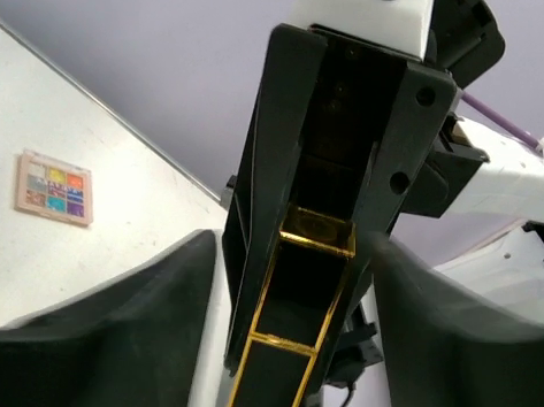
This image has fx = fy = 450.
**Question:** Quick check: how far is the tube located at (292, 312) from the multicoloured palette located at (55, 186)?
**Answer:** Roughly 40.1 centimeters in a straight line.

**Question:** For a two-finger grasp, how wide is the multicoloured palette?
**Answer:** roughly 7.5 centimeters

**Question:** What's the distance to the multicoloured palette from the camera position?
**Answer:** 46.1 centimeters from the camera.

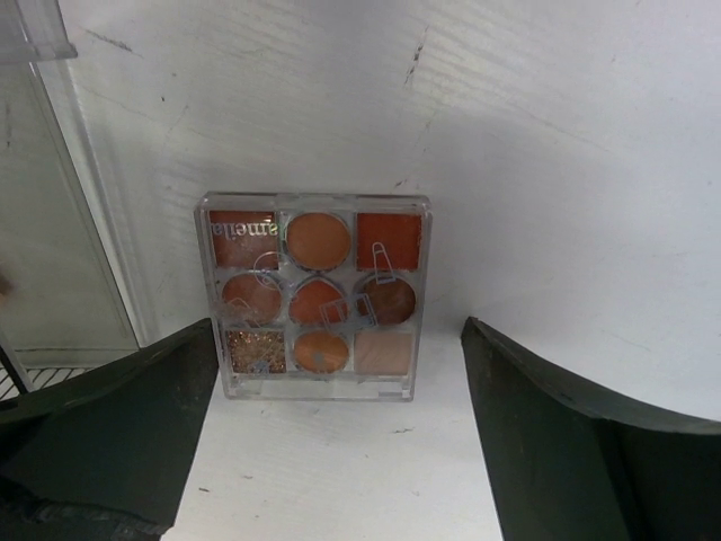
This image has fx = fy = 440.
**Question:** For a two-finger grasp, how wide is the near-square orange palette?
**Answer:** roughly 6.6 centimeters

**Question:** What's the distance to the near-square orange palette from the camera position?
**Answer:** 13.4 centimeters from the camera.

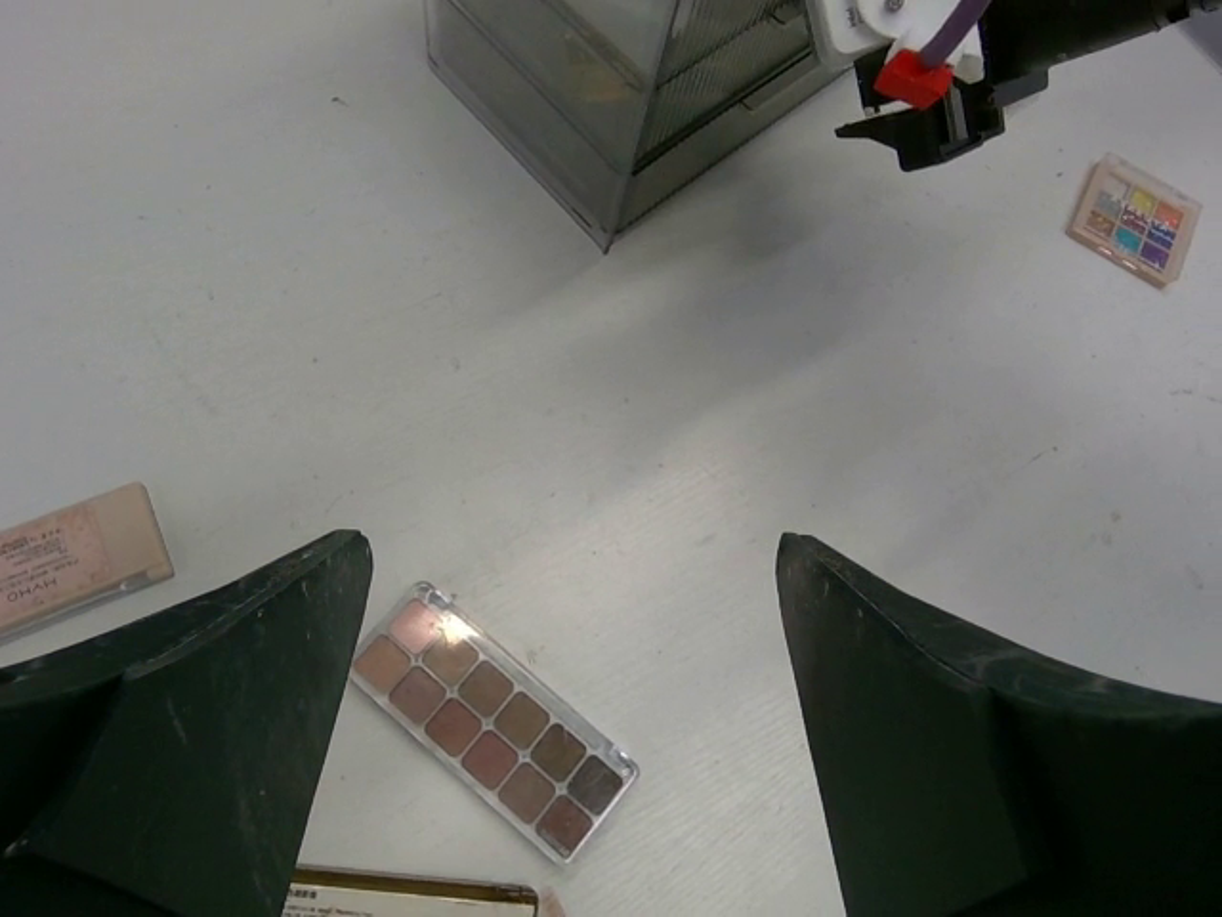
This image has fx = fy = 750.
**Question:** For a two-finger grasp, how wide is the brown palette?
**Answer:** roughly 5.3 centimeters

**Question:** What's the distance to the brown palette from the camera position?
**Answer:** 32.6 centimeters from the camera.

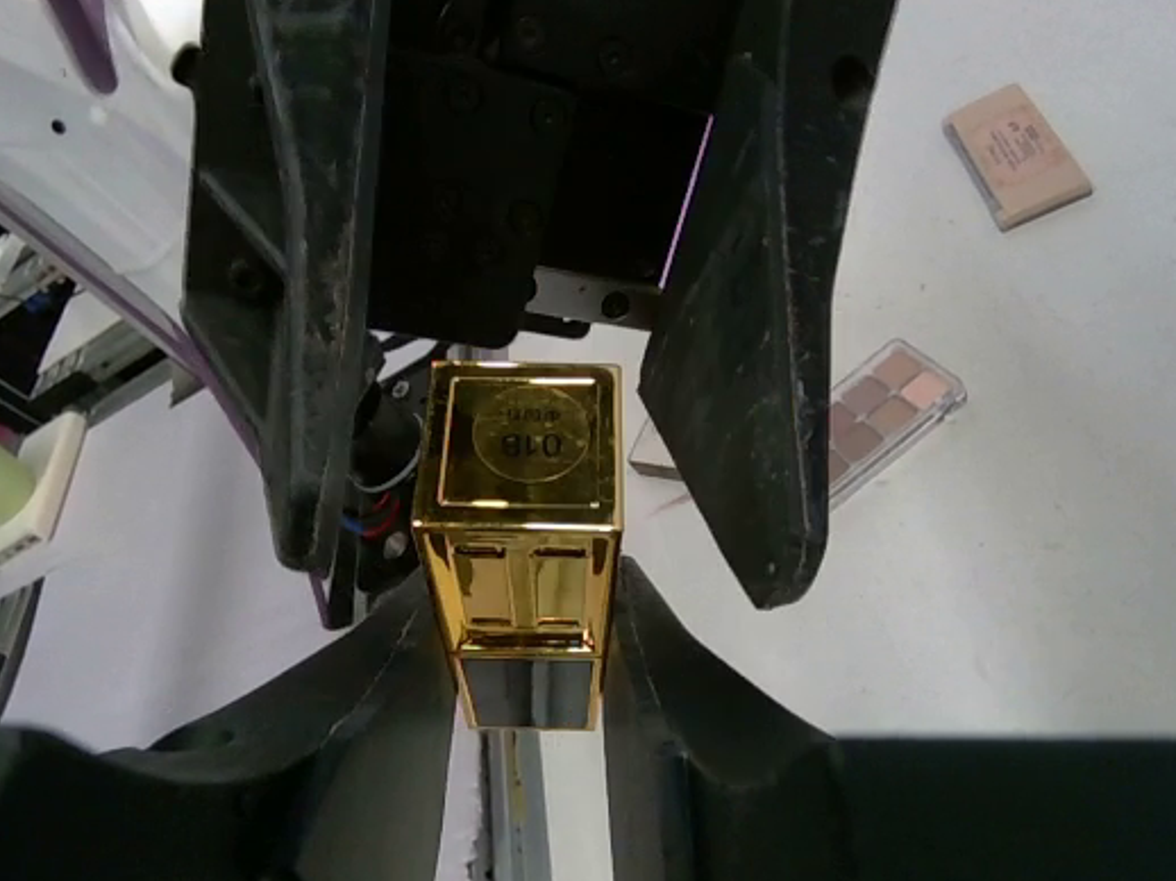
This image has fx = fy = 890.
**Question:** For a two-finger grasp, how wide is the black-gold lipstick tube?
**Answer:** roughly 2.5 centimeters

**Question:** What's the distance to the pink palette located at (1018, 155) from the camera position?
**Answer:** 48.7 centimeters from the camera.

